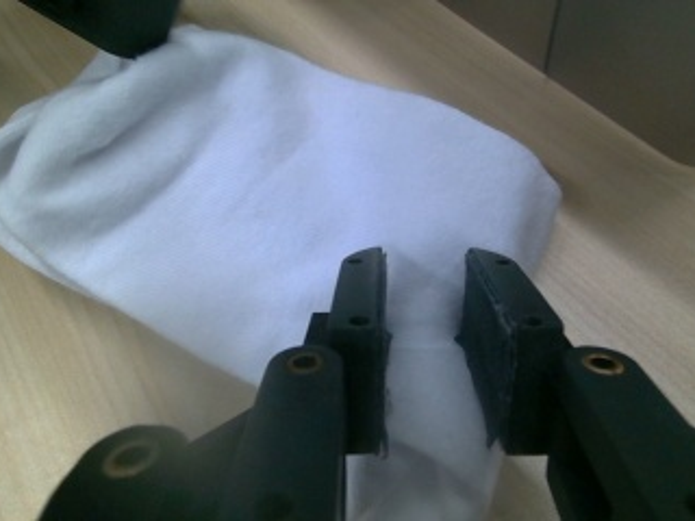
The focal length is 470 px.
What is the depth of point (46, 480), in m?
0.12
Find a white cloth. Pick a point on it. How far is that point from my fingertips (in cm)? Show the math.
Where the fingertips would meet: at (421, 287), depth ~ 11.2 cm
White cloth: at (183, 185), depth ~ 12.1 cm
Forward = object depth - fingertip depth = 12.1 - 11.2 = 0.9 cm
Right of the fingertips ~ -6.0 cm
Down from the fingertips ~ -2.6 cm
Straight-line distance = sqrt(forward**2 + right**2 + down**2) = sqrt(0.9**2 + (-6.0)**2 + (-2.6)**2) = 6.6 cm
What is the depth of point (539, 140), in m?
0.14
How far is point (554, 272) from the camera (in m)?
0.12
